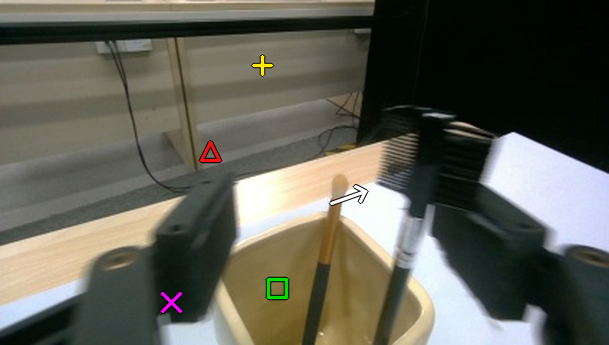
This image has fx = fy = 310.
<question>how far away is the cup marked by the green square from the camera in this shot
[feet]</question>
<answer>About 0.6 ft.</answer>
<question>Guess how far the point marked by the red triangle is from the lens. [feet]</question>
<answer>About 5.3 ft.</answer>
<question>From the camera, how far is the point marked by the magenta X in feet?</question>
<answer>About 0.2 ft.</answer>
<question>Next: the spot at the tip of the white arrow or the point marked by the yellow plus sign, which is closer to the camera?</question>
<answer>The spot at the tip of the white arrow.</answer>
